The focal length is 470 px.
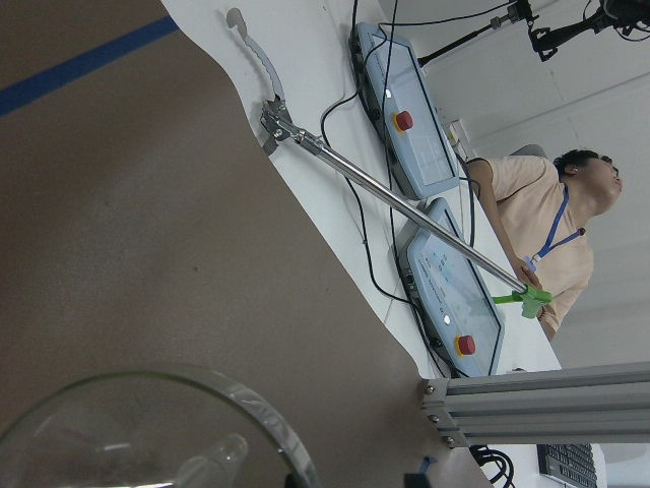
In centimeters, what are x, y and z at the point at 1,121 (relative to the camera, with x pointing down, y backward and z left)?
(-5.5, -20.9, 14.4)

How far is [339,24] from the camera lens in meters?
0.745

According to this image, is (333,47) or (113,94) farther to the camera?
(333,47)

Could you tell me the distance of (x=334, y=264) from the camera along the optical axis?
383 mm

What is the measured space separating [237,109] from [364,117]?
43.1 centimetres

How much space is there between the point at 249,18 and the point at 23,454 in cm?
51.4

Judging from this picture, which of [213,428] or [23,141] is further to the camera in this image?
[213,428]

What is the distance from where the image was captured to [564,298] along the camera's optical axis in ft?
5.063

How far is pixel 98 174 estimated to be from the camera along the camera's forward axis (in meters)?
0.239

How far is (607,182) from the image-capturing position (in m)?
1.467

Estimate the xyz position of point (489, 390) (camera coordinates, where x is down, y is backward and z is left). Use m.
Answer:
(0.125, -0.406, -0.141)

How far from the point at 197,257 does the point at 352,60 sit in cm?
57.4

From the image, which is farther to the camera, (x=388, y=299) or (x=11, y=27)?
(x=388, y=299)

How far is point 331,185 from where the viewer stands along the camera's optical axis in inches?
24.13

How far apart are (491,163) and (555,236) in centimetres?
31.2

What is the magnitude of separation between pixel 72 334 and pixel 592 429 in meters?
0.357

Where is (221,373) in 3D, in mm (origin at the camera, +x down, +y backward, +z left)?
(73, -270, 59)

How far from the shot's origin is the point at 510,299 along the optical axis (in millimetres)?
933

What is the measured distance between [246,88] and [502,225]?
3.275 ft

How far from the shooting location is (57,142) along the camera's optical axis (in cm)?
22.7

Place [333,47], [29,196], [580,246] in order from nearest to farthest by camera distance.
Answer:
[29,196] → [333,47] → [580,246]

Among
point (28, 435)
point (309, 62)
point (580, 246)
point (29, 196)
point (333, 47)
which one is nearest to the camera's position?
point (28, 435)

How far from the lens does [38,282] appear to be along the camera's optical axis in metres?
0.205
